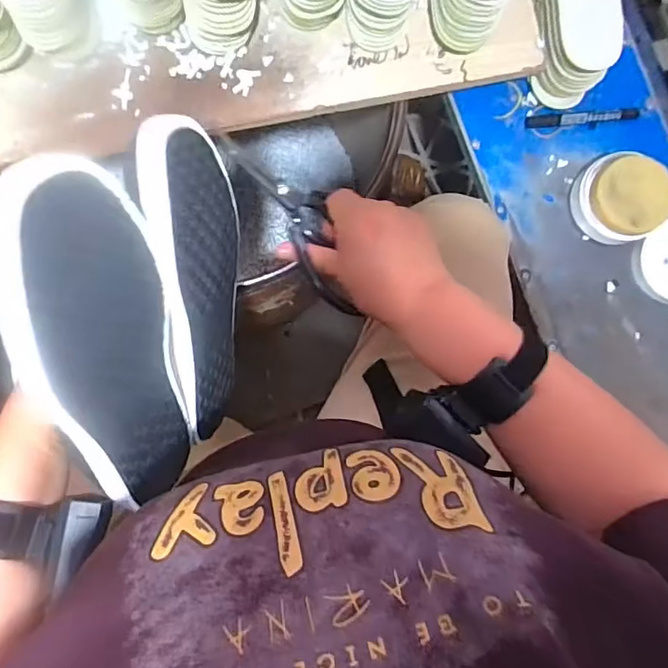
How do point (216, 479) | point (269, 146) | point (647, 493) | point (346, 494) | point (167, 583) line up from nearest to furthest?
point (167, 583), point (346, 494), point (216, 479), point (647, 493), point (269, 146)

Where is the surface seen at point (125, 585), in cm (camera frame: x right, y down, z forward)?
(-10.1, 12.2, 25.1)

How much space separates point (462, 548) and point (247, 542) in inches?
4.18

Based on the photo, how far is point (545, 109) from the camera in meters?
0.653

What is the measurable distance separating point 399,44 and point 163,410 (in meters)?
0.482

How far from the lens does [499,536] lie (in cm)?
25.5

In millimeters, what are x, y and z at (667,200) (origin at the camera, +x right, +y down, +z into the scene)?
(377, -153, 598)

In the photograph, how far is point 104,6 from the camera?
20.76 inches

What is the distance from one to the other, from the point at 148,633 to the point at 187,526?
54mm

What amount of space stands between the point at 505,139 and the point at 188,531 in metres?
0.587

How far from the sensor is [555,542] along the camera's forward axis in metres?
0.254

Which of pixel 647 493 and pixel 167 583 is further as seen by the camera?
pixel 647 493

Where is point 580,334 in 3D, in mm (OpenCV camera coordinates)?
(296, -1, 637)

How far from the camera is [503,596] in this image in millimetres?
222

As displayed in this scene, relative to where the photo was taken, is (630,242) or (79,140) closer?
(79,140)

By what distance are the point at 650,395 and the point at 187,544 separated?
61.6cm

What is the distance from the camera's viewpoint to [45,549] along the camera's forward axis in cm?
36.9

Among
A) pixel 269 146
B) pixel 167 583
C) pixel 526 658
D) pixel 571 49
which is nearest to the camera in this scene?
pixel 526 658

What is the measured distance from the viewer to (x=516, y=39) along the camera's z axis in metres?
0.600

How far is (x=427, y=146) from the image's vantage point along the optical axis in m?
1.101

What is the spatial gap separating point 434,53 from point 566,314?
344 millimetres

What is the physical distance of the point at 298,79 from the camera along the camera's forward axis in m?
0.573

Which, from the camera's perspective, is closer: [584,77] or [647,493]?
[647,493]
